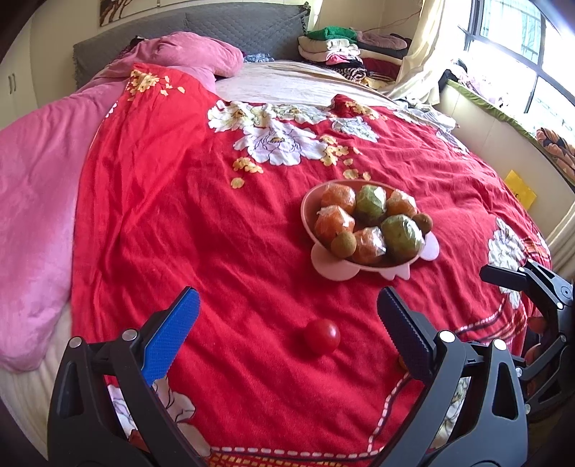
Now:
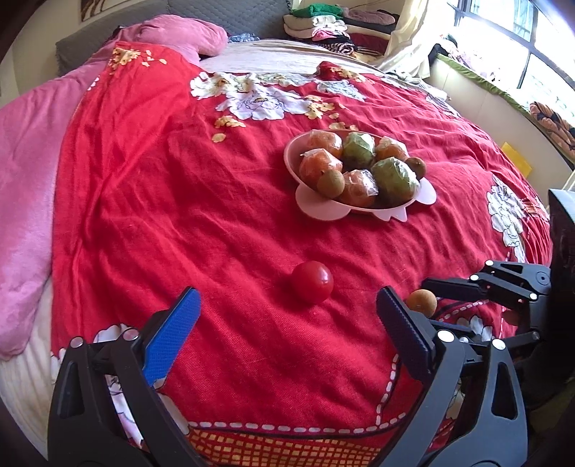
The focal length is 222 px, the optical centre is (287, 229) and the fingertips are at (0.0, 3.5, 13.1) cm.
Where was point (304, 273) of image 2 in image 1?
[315, 328]
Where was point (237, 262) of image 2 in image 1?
[257, 316]
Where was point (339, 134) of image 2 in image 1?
[353, 187]
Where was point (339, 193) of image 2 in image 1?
[351, 254]
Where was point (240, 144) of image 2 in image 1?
[258, 193]
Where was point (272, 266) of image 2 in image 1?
[288, 320]
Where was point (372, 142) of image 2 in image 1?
[384, 197]
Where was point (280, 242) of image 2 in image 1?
[295, 298]
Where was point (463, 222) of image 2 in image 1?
[462, 274]
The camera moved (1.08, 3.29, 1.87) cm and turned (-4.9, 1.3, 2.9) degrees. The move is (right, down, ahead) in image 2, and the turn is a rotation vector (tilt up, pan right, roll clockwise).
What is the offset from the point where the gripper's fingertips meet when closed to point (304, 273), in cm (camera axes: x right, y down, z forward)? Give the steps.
Match in image 1: (315, 328)
Lens distortion: too large to triangulate
Estimated depth ≈ 14.2 cm
Right of the camera = (x - centre x) × depth / focal length = (304 - 287) × 14.2 / 222 = 1.1 cm
Down from the camera = (y - centre y) × depth / focal length = (273 - 229) × 14.2 / 222 = 2.8 cm
From the fingertips = (right, down, depth) - fingertips = (1.1, 2.8, 14.2) - (0.0, 3.5, 13.1) = (1.1, -0.7, 1.1) cm
If I closed now, would that point be between the fingertips? maybe
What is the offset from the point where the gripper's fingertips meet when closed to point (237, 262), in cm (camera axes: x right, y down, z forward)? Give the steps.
Match in image 1: (257, 316)
Lens distortion: too large to triangulate
Estimated depth ≈ 15.9 cm
Right of the camera = (x - centre x) × depth / focal length = (237 - 287) × 15.9 / 222 = -3.6 cm
Down from the camera = (y - centre y) × depth / focal length = (262 - 229) × 15.9 / 222 = 2.4 cm
From the fingertips = (right, down, depth) - fingertips = (-3.6, 2.4, 15.9) - (0.0, 3.5, 13.1) = (-3.6, -1.1, 2.8) cm
If I closed now, would that point be between the fingertips? no
